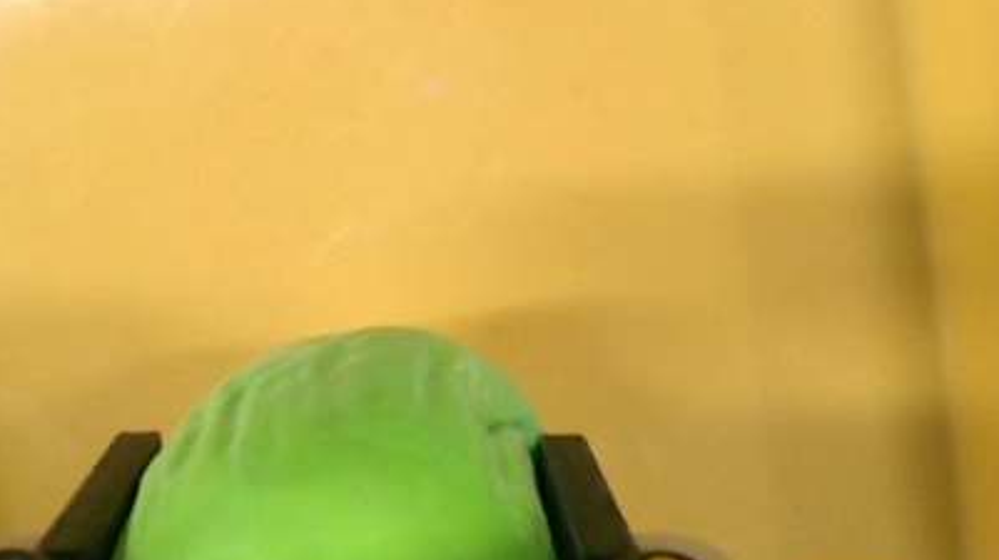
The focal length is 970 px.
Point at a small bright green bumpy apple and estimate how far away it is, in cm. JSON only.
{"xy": [330, 543], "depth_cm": 11.6}
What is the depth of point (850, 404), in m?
0.21
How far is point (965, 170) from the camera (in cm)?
19.1
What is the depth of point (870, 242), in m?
0.20
